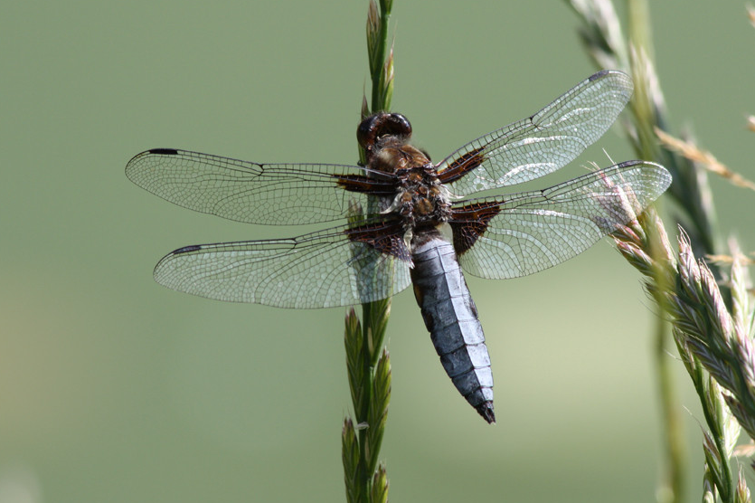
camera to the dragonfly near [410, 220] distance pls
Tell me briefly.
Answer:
In this image, the depth of the dragonfly near [410, 220] is roughly 12.6 centimeters.
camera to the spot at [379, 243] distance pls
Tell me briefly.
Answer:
In this image, the depth of the spot at [379, 243] is roughly 12.3 centimeters.
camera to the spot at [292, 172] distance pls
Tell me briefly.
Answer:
In this image, the depth of the spot at [292, 172] is roughly 12.2 centimeters.
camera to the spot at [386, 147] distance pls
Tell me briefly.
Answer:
In this image, the depth of the spot at [386, 147] is roughly 13.3 centimeters.
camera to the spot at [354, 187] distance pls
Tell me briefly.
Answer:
In this image, the depth of the spot at [354, 187] is roughly 12.7 centimeters.
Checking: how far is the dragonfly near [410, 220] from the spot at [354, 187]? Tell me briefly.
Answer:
A string stretched from the dragonfly near [410, 220] to the spot at [354, 187] would measure 0.9 centimeters.
